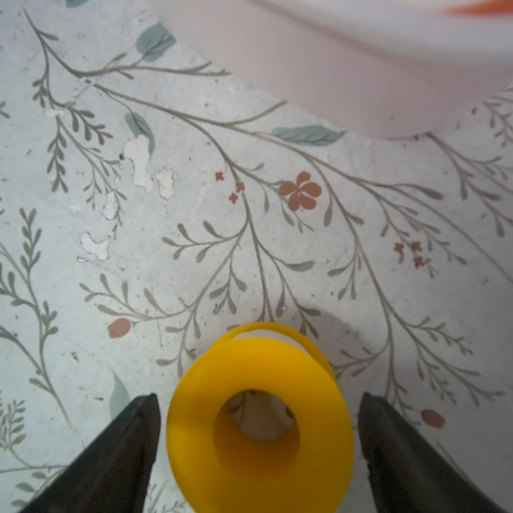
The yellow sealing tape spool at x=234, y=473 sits 1.7 centimetres from the gripper's fingertips.
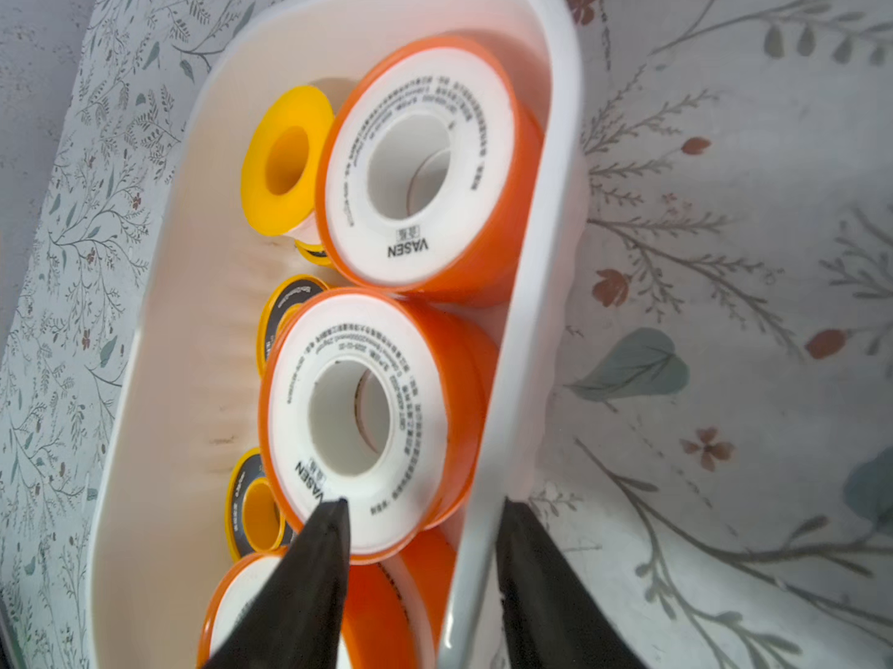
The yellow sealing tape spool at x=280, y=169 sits 14.1 centimetres from the gripper's fingertips.
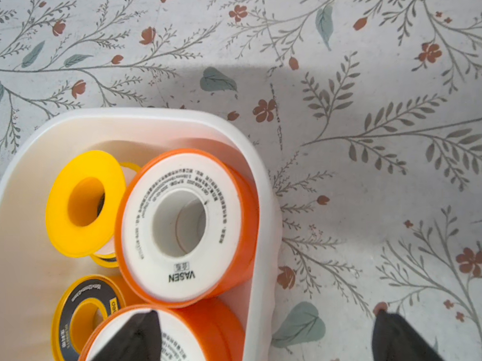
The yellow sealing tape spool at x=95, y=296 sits 15.5 centimetres from the gripper's fingertips.
